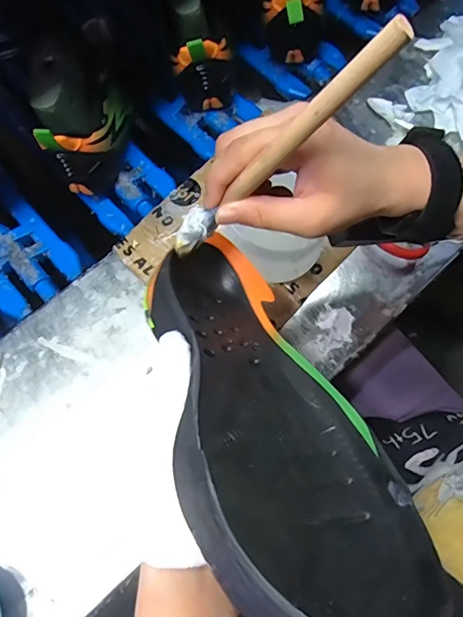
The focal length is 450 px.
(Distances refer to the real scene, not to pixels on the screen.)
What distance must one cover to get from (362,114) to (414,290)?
0.214 m

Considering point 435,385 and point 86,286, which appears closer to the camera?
point 86,286

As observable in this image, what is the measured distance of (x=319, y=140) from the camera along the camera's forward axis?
8.88 inches

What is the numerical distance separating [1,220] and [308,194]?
40.5 centimetres

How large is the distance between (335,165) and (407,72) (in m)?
0.385

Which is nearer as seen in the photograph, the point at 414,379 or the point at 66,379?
the point at 66,379

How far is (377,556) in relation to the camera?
168mm

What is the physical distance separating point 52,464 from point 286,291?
258 mm

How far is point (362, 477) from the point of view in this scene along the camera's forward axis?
8.20 inches

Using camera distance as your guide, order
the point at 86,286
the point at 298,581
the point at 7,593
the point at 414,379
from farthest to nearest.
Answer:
1. the point at 414,379
2. the point at 86,286
3. the point at 7,593
4. the point at 298,581

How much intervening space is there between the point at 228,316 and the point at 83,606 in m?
0.258

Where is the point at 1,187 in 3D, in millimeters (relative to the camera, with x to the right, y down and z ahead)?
(-270, -143, 529)

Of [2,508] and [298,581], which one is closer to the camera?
[298,581]

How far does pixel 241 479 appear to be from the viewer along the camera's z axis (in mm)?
188

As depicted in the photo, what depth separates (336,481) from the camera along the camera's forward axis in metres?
0.205

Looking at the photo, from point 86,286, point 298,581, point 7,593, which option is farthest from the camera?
point 86,286

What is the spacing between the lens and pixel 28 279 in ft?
1.556

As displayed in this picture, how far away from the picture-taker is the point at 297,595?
14.4cm

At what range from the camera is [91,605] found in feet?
1.157

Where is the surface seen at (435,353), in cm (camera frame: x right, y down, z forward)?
(55.7, 12.2, 123.0)

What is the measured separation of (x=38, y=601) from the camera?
1.165 feet

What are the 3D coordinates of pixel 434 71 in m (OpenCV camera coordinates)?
(0.228, -0.266, 0.505)

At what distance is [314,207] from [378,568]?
0.167 metres
